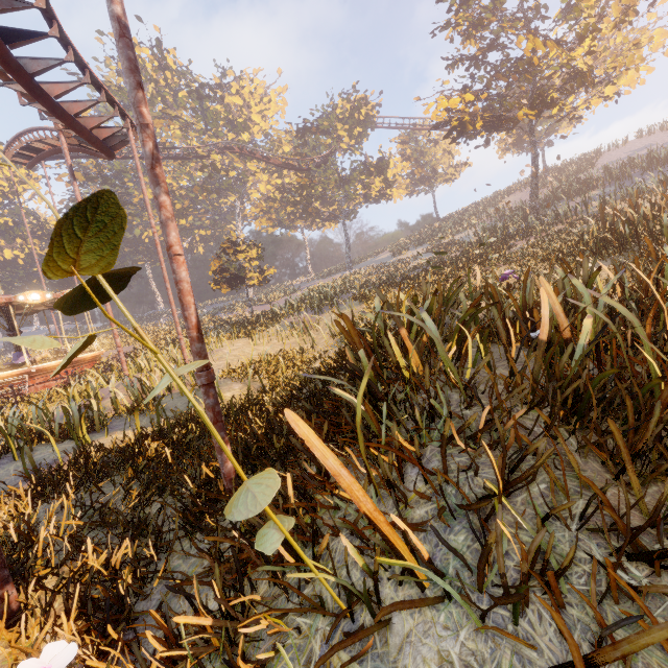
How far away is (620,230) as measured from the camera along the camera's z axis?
1204 centimetres

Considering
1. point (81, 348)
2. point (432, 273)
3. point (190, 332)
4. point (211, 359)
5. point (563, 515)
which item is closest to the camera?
point (81, 348)

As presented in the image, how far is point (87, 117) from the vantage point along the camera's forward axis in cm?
1065

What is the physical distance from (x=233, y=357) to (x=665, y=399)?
43.2 ft

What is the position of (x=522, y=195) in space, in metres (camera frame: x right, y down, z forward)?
(22.51, -16.52, 39.91)

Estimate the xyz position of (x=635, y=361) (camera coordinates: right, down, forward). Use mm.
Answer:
(2648, 243, 2938)

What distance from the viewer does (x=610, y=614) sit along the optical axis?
120 cm

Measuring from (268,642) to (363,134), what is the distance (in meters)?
45.8

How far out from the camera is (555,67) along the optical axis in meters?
16.1

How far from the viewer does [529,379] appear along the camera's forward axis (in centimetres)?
266

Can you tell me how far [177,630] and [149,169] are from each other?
404 centimetres

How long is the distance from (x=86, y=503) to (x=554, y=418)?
240 inches

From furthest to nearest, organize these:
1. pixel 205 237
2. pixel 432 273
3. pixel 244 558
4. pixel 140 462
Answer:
pixel 205 237 > pixel 432 273 > pixel 140 462 > pixel 244 558

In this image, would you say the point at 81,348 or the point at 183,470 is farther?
the point at 183,470

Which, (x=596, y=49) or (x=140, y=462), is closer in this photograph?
(x=140, y=462)

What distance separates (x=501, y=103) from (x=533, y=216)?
8211 mm

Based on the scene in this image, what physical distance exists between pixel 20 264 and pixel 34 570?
74.5 meters

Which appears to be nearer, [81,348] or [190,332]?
[81,348]

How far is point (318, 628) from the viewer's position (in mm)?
1603

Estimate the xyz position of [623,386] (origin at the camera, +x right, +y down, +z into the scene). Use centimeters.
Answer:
(220, 40, 254)

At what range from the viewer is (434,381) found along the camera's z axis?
108 inches

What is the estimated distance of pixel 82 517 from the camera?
4.51 metres

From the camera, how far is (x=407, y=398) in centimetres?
275
